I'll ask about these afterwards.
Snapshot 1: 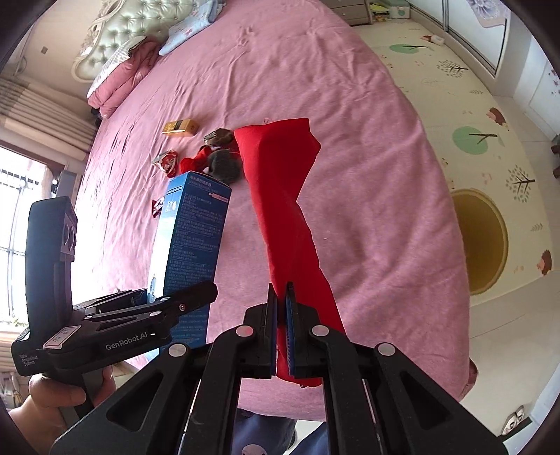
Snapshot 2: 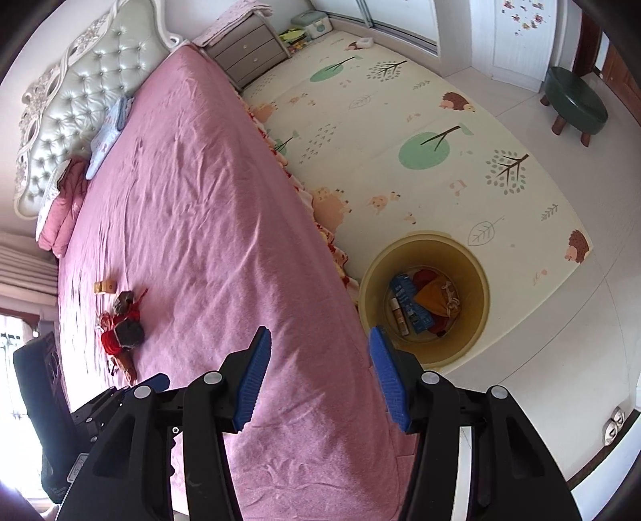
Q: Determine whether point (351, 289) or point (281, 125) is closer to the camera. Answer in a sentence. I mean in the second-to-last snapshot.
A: That would be point (281, 125).
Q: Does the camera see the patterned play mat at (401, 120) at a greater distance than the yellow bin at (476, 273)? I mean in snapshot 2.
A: yes
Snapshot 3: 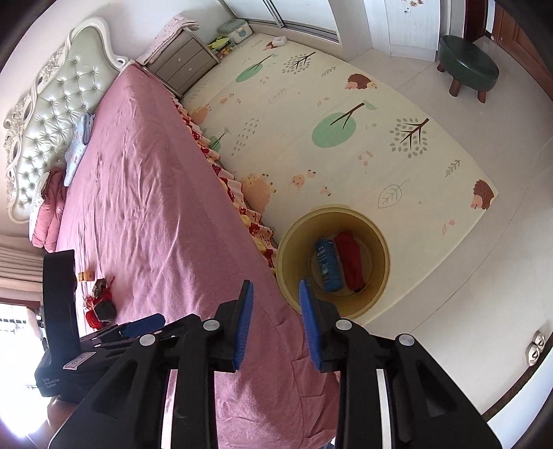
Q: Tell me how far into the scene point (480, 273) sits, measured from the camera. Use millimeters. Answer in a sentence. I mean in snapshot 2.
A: Its depth is about 423 millimeters.
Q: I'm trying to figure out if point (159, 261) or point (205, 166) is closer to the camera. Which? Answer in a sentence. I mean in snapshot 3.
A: It's point (159, 261).
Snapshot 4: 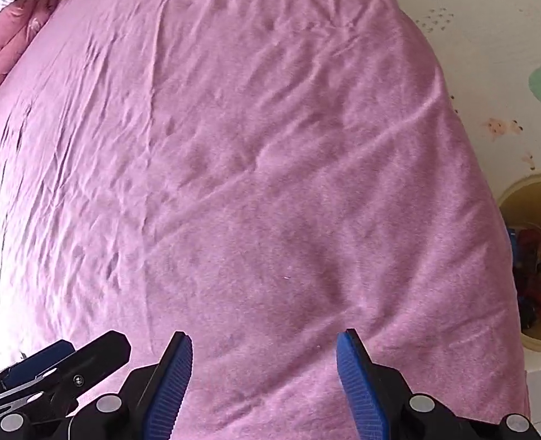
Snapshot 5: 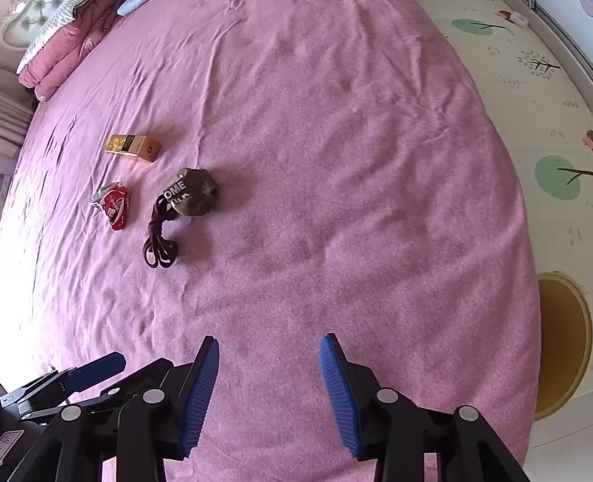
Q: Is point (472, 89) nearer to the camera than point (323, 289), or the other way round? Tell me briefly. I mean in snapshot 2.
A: Looks like point (323, 289).
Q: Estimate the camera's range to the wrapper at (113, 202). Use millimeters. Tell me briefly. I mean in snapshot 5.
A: Depth: 396 millimeters.
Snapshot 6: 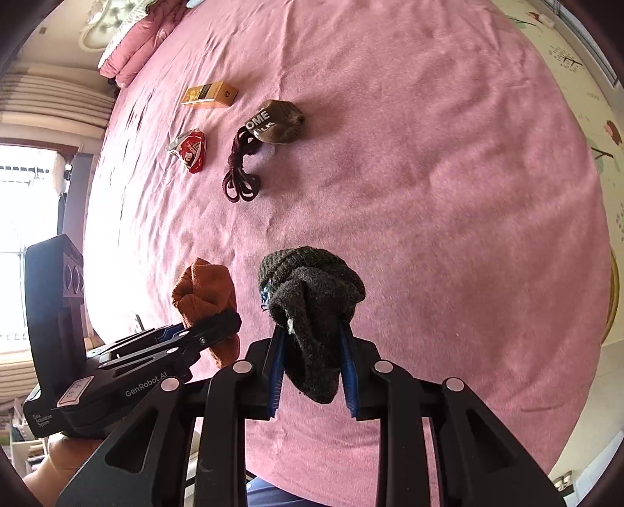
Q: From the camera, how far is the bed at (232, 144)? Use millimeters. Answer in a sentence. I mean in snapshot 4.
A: That's 397 millimeters.
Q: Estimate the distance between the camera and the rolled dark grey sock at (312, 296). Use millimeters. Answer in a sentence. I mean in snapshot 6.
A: That's 109 millimeters.
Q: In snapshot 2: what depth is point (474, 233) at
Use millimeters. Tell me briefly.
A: Roughly 674 millimeters.
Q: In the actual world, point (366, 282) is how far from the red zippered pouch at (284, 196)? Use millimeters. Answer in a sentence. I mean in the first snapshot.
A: My estimate is 202 millimeters.
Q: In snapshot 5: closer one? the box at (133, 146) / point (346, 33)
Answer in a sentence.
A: That's point (346, 33).
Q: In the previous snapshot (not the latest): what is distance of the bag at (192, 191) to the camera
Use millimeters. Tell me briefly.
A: Approximately 326 millimeters.
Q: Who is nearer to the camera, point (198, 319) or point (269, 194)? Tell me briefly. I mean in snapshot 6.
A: Closer: point (198, 319)
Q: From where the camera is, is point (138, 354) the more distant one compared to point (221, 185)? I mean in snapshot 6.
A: no
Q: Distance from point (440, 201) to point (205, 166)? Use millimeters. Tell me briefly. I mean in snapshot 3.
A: Just about 839 millimeters.
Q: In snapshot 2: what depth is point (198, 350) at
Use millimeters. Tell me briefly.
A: Close to 330 millimeters.
